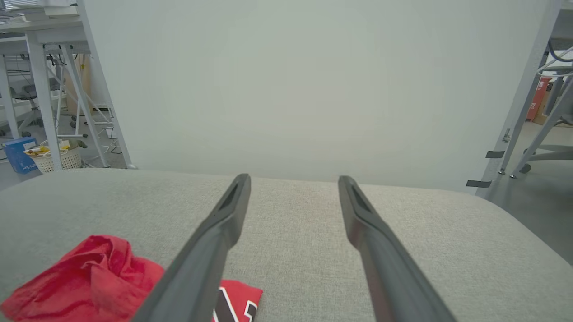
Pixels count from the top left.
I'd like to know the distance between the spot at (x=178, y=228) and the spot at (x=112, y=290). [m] 0.149 m
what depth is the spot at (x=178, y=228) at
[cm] 33.3 cm
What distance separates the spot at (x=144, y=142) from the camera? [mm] 797 mm
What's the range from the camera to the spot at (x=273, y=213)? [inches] 14.5 in
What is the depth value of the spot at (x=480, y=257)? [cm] 29.0 cm
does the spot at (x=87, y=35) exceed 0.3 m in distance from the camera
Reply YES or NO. YES
